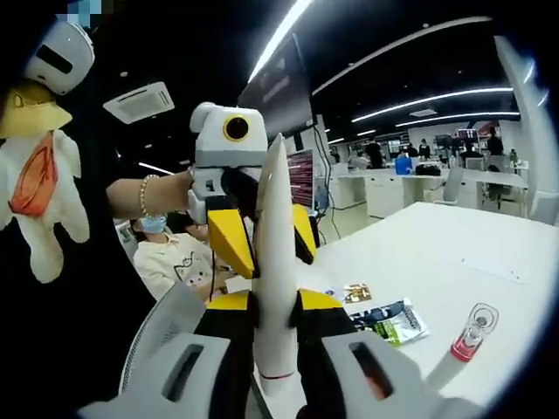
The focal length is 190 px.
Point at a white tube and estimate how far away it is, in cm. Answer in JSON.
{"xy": [273, 262], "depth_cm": 9.6}
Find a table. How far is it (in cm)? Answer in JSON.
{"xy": [419, 252], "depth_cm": 45.6}
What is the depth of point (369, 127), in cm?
500.7
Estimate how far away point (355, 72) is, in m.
2.600
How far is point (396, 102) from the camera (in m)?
3.654
